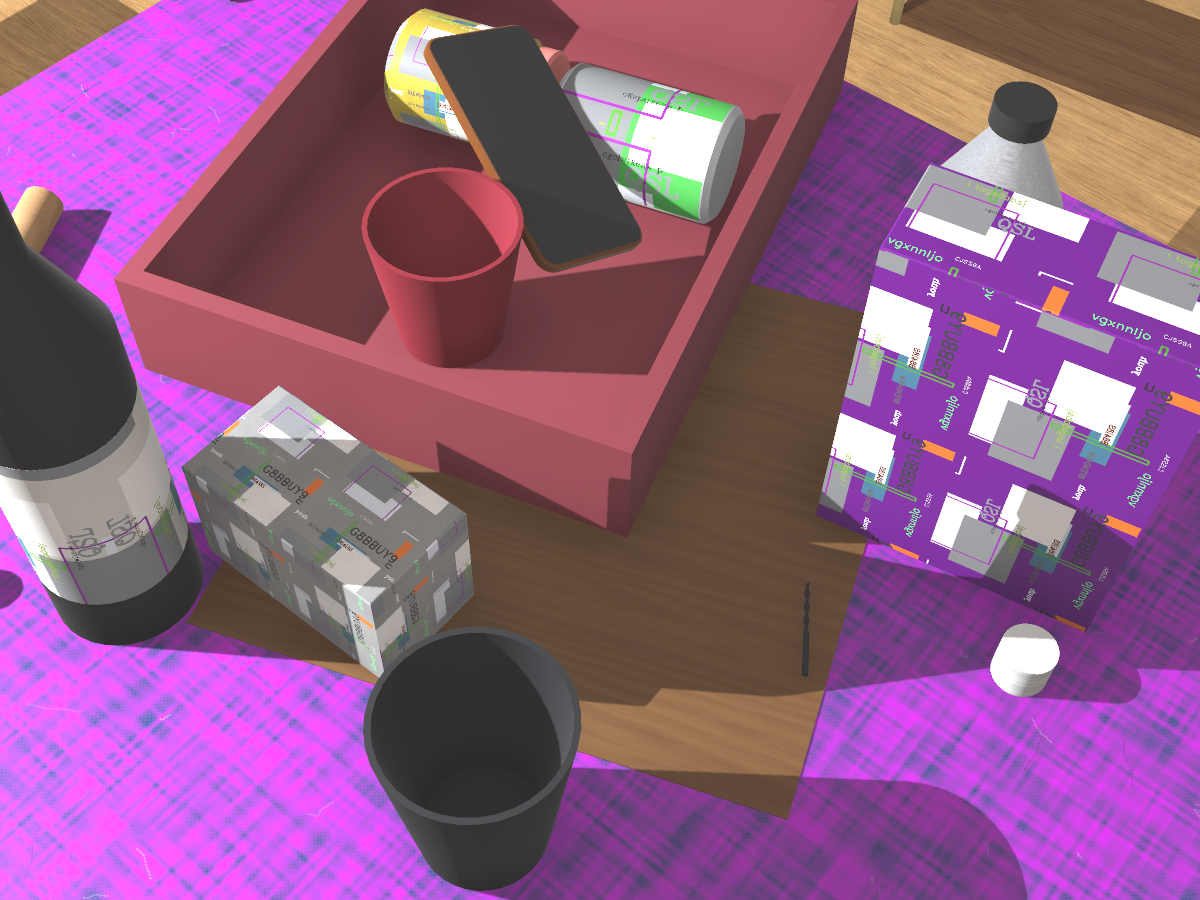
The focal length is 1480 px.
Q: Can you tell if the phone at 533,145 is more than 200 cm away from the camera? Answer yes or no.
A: no
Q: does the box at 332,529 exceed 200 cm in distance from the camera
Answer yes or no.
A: no
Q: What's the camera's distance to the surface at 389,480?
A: about 71.7 cm
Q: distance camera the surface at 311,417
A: about 73.9 cm
